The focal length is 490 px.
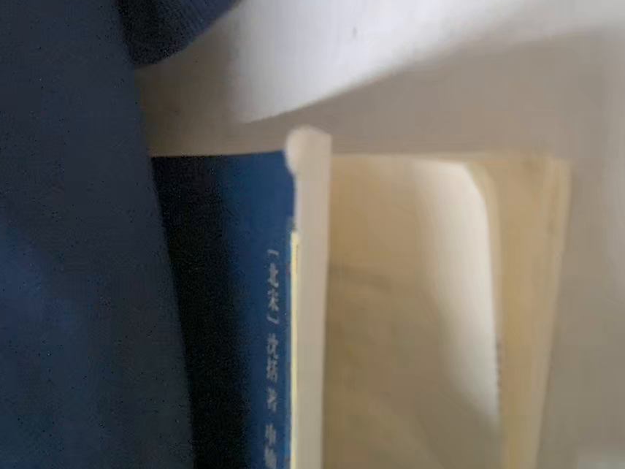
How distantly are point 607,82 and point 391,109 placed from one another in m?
0.04

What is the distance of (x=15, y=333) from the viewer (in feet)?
0.27

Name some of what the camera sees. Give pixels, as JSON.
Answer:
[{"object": "cream pages", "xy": [417, 348]}]

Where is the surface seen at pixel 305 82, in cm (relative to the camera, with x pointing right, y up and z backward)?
(-0.2, 3.0, -11.0)

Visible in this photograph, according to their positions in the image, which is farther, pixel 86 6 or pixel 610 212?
pixel 86 6

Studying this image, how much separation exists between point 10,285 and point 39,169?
0.066 ft

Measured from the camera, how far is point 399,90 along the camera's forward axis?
0.10 meters

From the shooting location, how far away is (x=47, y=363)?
0.08m

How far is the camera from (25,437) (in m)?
0.08

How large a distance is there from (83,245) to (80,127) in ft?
0.07

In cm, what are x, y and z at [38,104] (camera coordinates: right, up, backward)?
(-5.0, 2.2, -9.2)

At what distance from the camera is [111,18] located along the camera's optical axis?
0.11 metres

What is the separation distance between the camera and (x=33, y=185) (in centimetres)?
8.7

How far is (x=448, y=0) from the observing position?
9.1 centimetres

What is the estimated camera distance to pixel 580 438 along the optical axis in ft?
0.27
